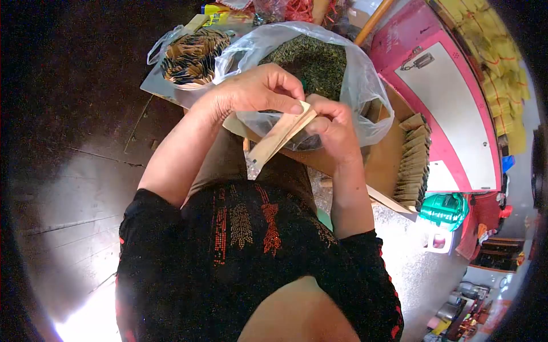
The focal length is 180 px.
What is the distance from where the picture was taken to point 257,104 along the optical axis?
0.197m

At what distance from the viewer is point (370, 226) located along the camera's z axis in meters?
0.309

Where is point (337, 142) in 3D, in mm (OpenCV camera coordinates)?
(83, -38, 235)

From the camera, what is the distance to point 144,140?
460 millimetres

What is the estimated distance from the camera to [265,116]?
13.26 inches

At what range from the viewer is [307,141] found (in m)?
0.389

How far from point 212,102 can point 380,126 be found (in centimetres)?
31.5

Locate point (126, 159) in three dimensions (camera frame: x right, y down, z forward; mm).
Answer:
(-498, -31, 407)

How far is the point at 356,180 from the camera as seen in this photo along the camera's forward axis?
277 millimetres

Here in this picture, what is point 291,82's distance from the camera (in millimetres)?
206

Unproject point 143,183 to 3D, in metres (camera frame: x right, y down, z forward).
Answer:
(-0.198, 0.020, 0.200)

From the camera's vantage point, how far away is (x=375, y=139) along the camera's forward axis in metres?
0.334

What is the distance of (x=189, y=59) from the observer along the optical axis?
0.913 feet
